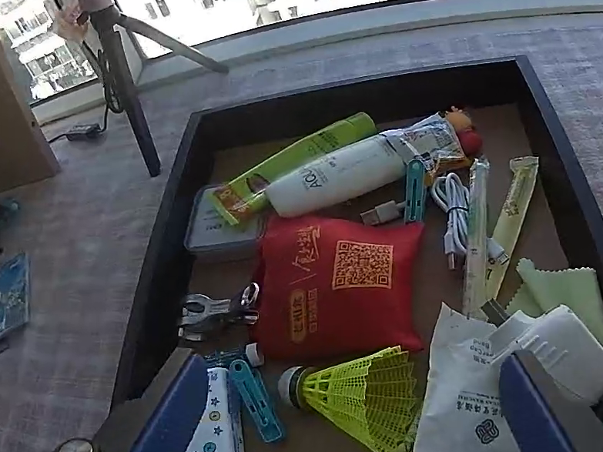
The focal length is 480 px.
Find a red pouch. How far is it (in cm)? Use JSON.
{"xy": [335, 279], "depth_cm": 28.5}
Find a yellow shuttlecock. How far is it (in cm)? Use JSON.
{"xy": [365, 397], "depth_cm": 23.2}
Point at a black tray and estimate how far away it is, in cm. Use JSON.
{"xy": [502, 82], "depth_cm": 40.6}
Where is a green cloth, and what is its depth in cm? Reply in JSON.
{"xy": [574, 286], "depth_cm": 25.8}
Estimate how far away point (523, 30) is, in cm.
50.0
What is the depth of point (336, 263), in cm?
29.2
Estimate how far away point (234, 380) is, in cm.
27.8
